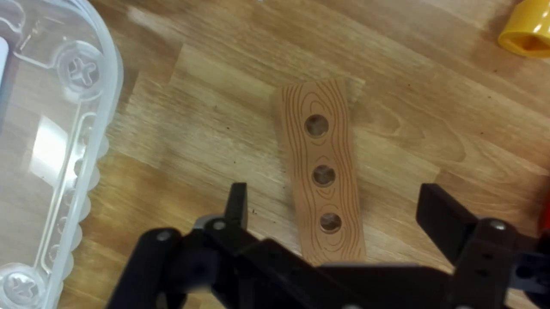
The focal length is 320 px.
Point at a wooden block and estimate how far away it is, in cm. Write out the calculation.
Position in the image: (312, 103)
Edge pixels: (291, 178), (355, 168)
Apparent size = √((355 − 291)² + (178 − 168)²) = 65 px
Actual size ≈ 3.8 cm
Distance from the camera = focal length × actual size ÷ apparent size = 320 × 3.8 ÷ 65 = 18.7 cm
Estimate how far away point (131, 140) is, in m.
0.197
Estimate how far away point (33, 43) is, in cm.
18.8
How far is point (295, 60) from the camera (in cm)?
18.4
